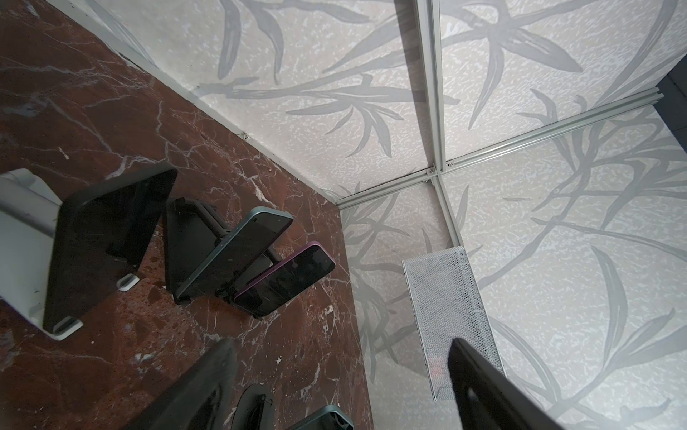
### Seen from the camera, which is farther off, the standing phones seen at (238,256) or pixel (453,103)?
Pixel (453,103)

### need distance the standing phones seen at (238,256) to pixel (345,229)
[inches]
26.4 inches

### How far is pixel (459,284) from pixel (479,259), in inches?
4.6 inches

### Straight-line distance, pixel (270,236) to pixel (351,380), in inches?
20.9 inches

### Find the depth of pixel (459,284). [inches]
27.2 inches

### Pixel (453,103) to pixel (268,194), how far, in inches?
18.9 inches

